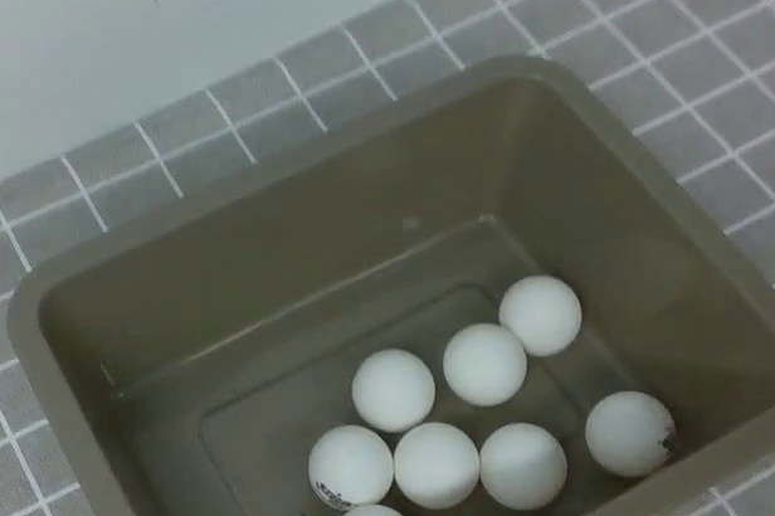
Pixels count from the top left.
[INFO] width (one of the table tennis balls): 3.9 cm
[INFO] the lone ball camera range: 52.3 cm
